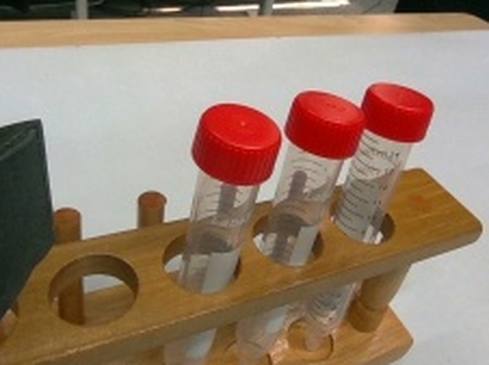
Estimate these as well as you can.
**What's the actual width across the red cap at pixel 236,137?**
1.9 cm

